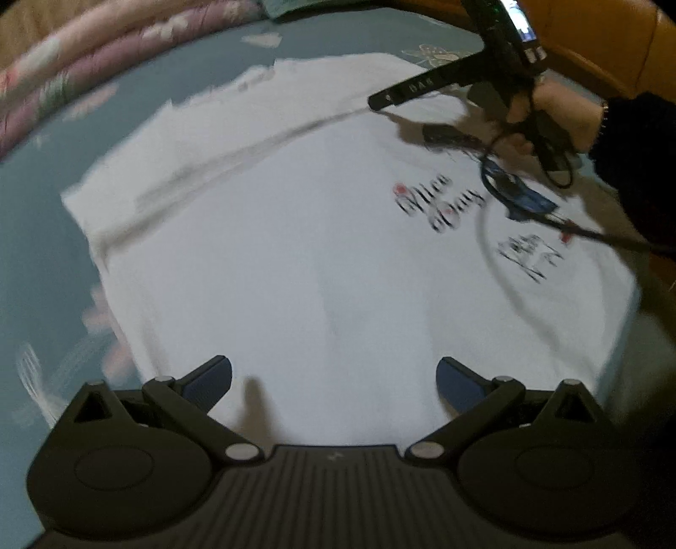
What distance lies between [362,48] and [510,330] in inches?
20.94

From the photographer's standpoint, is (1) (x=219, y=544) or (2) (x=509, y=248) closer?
(1) (x=219, y=544)

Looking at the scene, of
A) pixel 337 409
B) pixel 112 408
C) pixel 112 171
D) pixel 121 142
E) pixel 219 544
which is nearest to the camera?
pixel 219 544

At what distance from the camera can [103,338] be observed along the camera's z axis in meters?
0.181

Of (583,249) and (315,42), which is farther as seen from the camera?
(315,42)

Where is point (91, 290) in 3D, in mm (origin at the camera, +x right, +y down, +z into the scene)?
(-198, 4, 201)

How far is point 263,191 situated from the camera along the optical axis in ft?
0.800

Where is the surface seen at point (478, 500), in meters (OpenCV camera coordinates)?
(0.025, 0.037, 0.041)

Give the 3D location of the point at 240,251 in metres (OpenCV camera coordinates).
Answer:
(-0.066, -0.024, 0.214)

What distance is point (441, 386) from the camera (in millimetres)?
144

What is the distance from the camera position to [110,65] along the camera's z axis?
0.472 metres

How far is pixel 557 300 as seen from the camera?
193 mm

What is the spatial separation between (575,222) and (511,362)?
173 mm

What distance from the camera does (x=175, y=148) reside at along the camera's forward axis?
284 mm

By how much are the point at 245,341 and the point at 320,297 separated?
0.053 m

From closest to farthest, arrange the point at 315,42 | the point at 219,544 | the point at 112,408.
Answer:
the point at 219,544 < the point at 112,408 < the point at 315,42

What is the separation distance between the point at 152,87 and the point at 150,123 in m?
0.189

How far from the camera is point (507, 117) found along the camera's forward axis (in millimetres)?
238

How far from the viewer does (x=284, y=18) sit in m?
0.612

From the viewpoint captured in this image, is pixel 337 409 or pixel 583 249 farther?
pixel 583 249

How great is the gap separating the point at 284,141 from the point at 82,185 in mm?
251

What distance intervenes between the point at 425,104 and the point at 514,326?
0.920 ft

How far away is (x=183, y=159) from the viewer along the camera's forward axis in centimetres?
27.2
